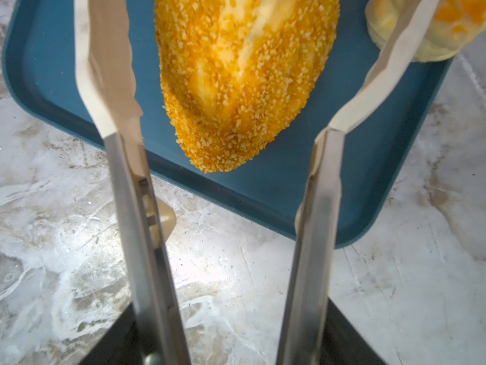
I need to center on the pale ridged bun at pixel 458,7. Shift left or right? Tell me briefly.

Right, as far as I can tell.

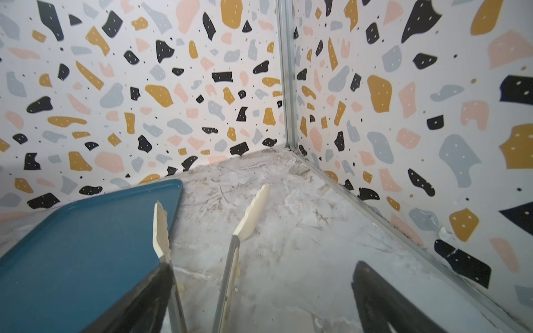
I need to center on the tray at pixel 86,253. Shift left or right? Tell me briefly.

Left, as far as I can tell.

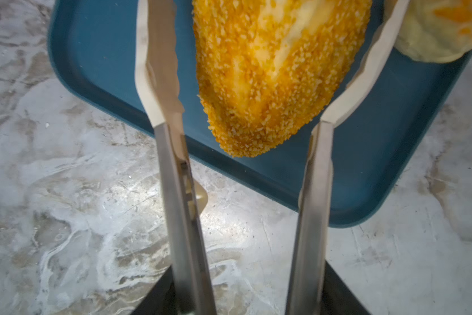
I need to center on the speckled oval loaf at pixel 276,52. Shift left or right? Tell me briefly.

Right, as far as I can tell.

